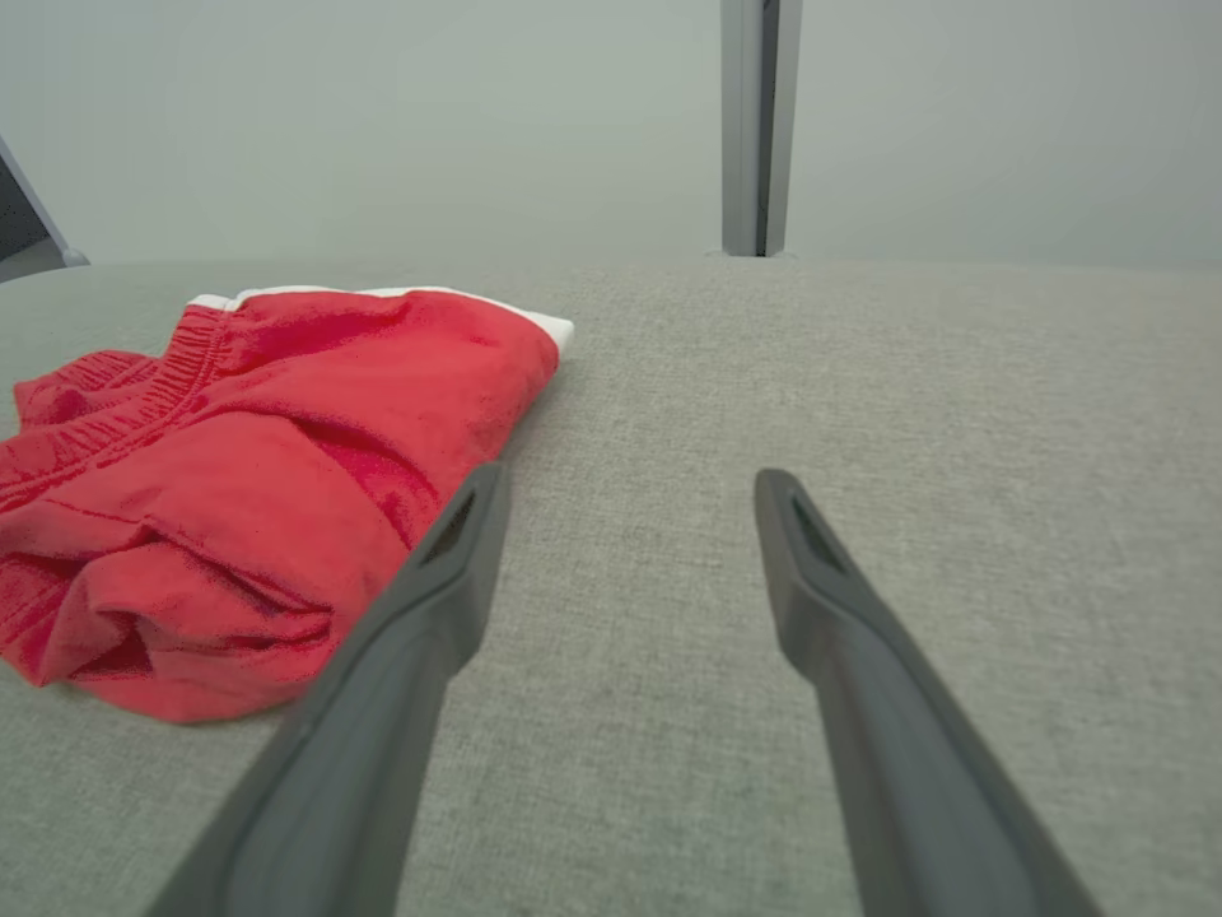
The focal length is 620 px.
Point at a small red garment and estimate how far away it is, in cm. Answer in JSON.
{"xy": [209, 498], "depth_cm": 14.2}
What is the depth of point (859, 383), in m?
0.236
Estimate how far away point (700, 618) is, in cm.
16.1
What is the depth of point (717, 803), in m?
0.128
